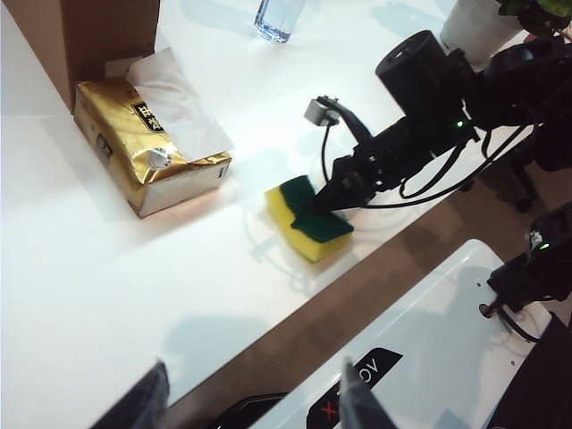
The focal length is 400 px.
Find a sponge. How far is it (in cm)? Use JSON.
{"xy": [316, 234], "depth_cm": 47.2}
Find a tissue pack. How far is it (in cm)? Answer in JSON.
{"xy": [155, 178], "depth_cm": 37.8}
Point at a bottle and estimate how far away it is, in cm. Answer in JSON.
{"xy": [277, 15], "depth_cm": 62.4}
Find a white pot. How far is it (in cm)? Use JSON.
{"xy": [475, 29], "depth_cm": 83.4}
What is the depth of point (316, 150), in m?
0.57
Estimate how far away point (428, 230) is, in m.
1.75
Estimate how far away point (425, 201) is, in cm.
55.2
